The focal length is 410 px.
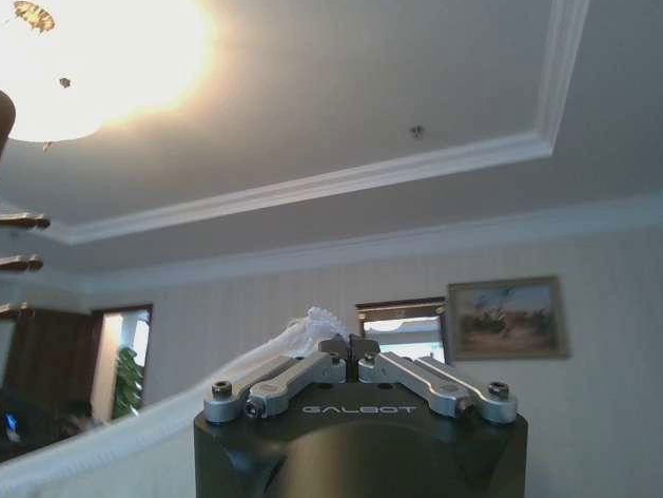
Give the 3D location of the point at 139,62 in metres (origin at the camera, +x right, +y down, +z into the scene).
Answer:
(-0.875, -0.849, 1.852)

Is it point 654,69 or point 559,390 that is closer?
point 654,69

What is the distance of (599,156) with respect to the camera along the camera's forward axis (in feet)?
8.093

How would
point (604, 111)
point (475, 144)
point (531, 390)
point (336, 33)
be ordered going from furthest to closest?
point (531, 390) > point (475, 144) > point (604, 111) > point (336, 33)

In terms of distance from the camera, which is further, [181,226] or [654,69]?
[181,226]

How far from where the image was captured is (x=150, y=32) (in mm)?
1696

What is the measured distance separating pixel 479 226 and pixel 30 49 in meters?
3.061

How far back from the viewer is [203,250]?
3.949 meters

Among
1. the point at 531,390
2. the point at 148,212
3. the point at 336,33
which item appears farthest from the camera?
the point at 148,212

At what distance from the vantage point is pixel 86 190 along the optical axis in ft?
9.918

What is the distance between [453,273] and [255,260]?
189.3cm

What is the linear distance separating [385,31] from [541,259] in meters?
2.227

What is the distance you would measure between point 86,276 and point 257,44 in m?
4.104

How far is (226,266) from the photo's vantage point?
4.191 m

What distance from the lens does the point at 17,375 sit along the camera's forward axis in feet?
12.553

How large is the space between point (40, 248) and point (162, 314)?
4.228 feet

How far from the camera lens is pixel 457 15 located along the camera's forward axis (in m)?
1.649

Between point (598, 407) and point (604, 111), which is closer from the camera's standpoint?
point (604, 111)

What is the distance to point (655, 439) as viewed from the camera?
8.556 feet

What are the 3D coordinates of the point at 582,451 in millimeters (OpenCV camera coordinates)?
(1660, 1339, 2717)

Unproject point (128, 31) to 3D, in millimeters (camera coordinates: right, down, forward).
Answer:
(-846, -906, 1688)

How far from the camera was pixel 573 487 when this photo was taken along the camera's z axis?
8.777ft

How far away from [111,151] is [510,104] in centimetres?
235.6
